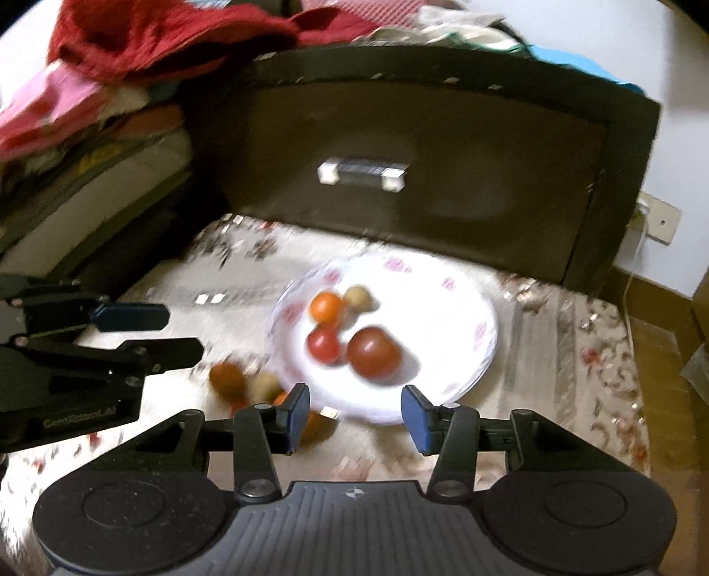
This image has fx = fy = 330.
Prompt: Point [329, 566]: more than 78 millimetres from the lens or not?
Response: Nope

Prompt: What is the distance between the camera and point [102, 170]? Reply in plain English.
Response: Its depth is about 283 millimetres.

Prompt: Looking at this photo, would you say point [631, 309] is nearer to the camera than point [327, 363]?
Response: Nope

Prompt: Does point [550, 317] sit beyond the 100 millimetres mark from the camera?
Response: Yep

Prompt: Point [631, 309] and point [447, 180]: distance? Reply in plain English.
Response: About 678 millimetres.

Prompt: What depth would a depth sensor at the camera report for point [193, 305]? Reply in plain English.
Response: Point [193, 305] sits about 324 millimetres away.

